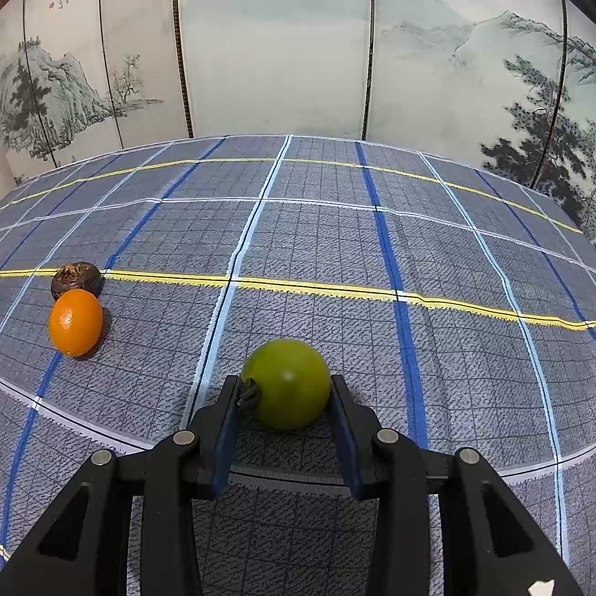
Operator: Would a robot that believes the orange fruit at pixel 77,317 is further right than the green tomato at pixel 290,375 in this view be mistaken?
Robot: yes
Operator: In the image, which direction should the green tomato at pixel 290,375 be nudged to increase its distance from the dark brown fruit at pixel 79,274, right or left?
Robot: right
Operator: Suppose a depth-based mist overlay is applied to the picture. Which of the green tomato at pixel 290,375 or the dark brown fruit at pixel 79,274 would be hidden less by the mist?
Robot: the green tomato
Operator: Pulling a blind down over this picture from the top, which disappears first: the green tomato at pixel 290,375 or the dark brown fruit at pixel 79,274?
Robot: the dark brown fruit
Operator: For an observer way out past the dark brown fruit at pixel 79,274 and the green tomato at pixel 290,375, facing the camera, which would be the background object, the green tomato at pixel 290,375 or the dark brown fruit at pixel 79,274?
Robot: the green tomato
